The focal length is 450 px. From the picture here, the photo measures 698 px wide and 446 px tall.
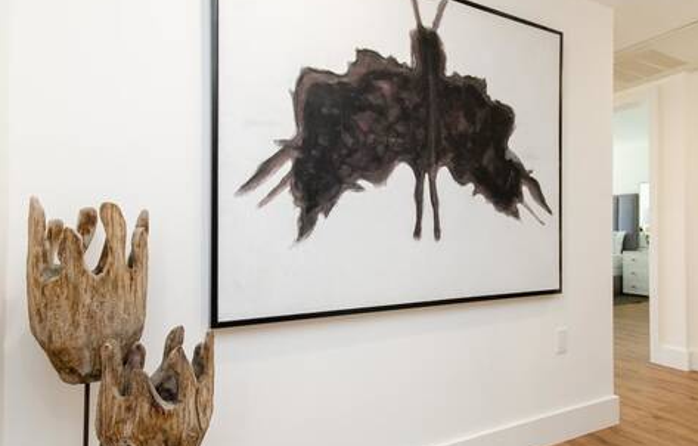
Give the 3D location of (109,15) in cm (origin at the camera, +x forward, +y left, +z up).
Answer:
(139, 69, 60)

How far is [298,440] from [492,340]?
0.95m

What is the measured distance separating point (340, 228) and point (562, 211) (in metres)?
1.25

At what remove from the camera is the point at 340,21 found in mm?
1673

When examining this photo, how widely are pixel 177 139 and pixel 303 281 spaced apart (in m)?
0.60

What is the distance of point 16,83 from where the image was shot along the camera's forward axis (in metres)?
1.28

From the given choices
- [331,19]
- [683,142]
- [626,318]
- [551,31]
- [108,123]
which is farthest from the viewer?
[626,318]

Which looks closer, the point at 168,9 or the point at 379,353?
the point at 168,9

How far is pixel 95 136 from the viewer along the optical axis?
1361mm

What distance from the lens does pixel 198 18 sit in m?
1.50

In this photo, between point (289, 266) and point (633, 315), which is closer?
point (289, 266)

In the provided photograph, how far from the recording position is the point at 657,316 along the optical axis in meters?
3.36

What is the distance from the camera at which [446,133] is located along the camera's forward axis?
73.3 inches

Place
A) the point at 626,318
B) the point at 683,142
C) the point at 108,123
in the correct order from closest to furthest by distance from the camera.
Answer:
the point at 108,123 < the point at 683,142 < the point at 626,318

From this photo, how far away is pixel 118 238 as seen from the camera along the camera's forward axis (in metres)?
1.13

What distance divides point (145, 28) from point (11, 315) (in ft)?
2.92

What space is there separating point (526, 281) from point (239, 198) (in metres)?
1.35

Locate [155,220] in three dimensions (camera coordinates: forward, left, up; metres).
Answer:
(1.42, 0.58, 0.00)

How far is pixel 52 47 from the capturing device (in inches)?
52.3

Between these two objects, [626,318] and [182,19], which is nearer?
[182,19]

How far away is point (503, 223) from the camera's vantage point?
6.57ft

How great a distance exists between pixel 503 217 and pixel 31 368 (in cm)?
178

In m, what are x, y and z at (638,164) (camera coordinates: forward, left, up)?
(6.87, -4.62, 0.93)
